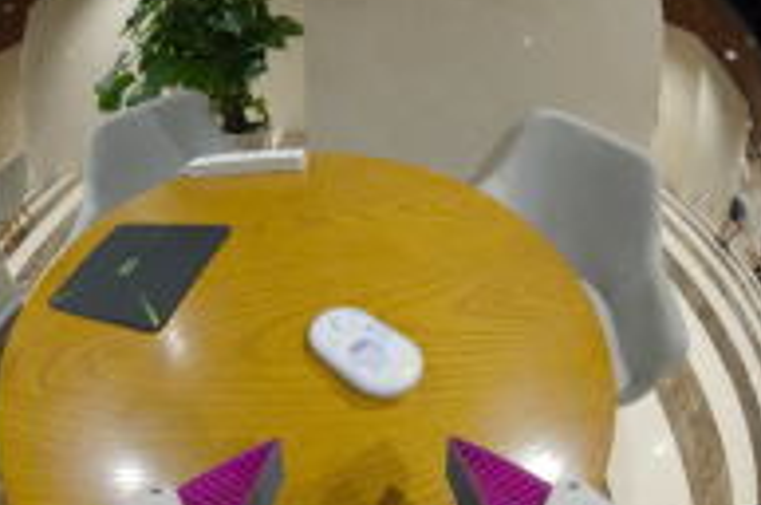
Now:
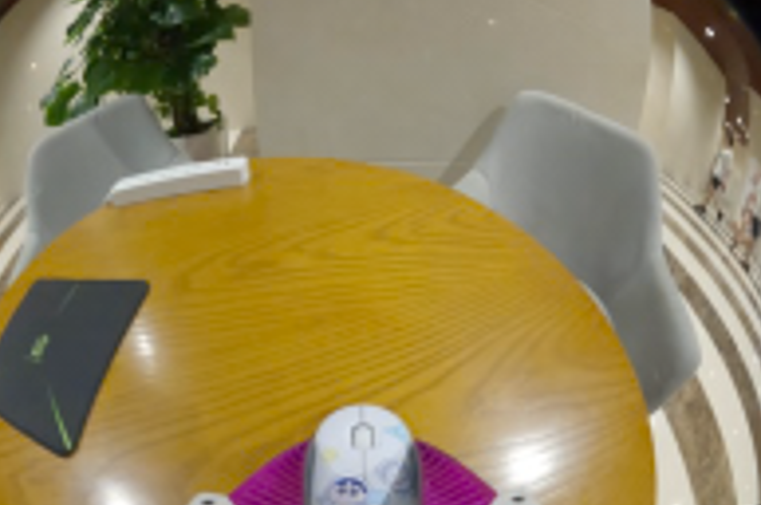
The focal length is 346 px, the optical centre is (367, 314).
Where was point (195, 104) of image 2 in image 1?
[244, 105]
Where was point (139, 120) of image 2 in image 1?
[198, 113]
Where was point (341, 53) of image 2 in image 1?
[381, 69]
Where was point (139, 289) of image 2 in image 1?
[224, 230]
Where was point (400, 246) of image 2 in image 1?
[420, 216]
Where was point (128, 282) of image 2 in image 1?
[213, 225]
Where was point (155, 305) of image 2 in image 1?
[235, 242]
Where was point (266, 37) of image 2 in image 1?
[316, 49]
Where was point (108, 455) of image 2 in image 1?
[192, 327]
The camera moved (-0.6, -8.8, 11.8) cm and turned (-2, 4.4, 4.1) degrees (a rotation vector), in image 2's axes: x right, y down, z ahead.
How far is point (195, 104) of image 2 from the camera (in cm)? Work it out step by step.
In image 1: (244, 105)
Lens distortion: too large to triangulate
Depth by eye ≈ 132.2 cm
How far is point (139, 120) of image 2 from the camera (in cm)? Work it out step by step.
In image 1: (198, 113)
Lens distortion: too large to triangulate
Depth by eye ≈ 77.8 cm
